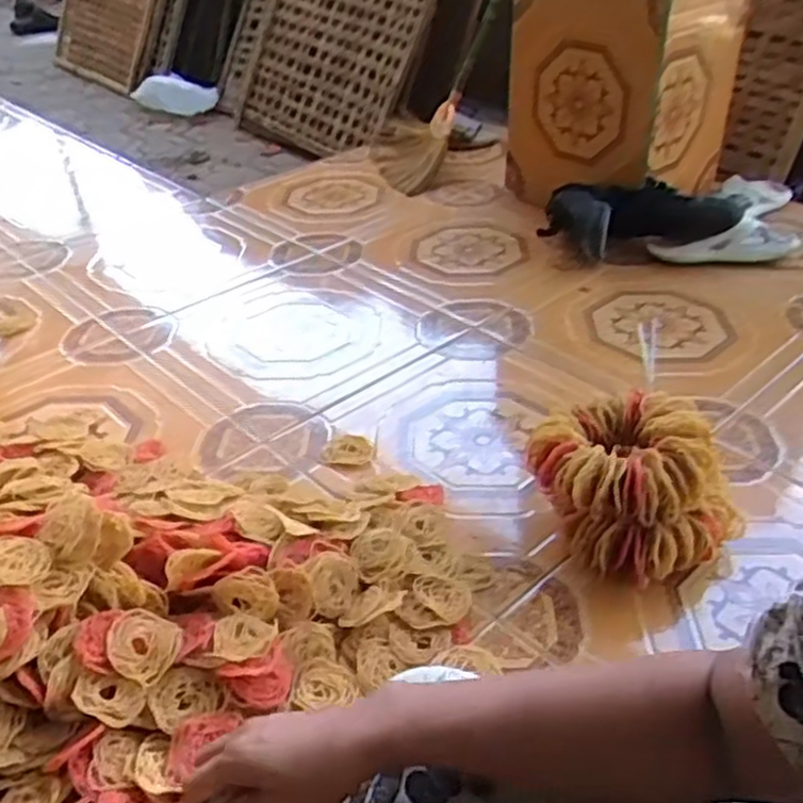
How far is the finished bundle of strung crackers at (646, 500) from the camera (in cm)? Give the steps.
Opposite edges: (603, 399), (664, 582)
True size: about 20.0 cm
Apparent size = sqrt((664 - 603)^2 + (582 - 399)^2) = 193 px
Focal length: about 800 px
Distance from the camera = focal length * true size / apparent size = 800 * 20.0 / 193 = 82.9 cm
